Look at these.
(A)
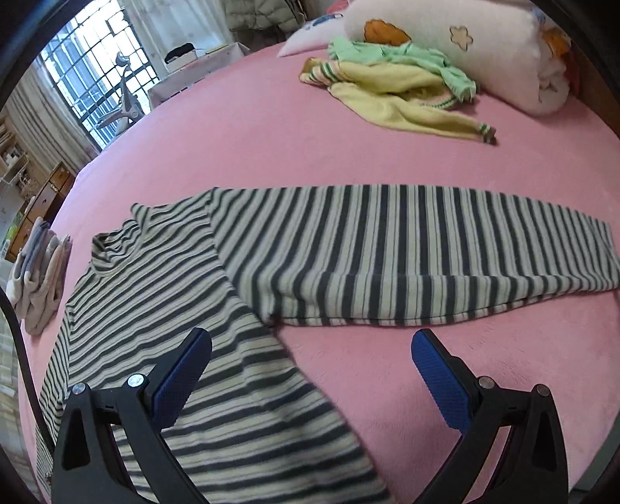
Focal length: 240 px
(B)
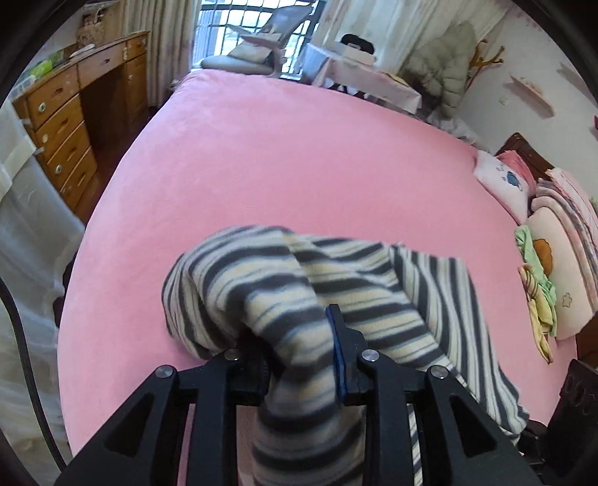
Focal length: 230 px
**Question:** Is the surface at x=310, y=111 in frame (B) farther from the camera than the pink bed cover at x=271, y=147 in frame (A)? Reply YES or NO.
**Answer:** YES

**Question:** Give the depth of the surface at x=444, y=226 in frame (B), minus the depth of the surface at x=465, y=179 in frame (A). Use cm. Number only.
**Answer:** 31.9

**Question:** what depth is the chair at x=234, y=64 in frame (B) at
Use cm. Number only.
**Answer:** 101.1

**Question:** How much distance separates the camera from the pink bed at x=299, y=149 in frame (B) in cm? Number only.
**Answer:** 51.3

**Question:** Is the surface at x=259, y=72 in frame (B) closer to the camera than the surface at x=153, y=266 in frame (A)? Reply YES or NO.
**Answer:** NO

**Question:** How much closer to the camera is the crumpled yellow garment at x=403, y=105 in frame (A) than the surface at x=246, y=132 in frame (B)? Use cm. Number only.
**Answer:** 20.1

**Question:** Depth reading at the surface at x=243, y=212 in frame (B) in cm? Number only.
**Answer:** 37.6

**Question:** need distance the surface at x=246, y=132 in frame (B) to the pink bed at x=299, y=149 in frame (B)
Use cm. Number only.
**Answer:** 13.9

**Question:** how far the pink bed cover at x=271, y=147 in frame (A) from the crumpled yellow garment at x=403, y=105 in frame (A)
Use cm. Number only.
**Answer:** 22.4

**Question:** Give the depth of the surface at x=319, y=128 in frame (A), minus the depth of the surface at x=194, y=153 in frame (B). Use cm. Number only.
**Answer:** -9.1

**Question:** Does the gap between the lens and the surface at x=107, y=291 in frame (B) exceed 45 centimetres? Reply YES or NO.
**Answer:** NO

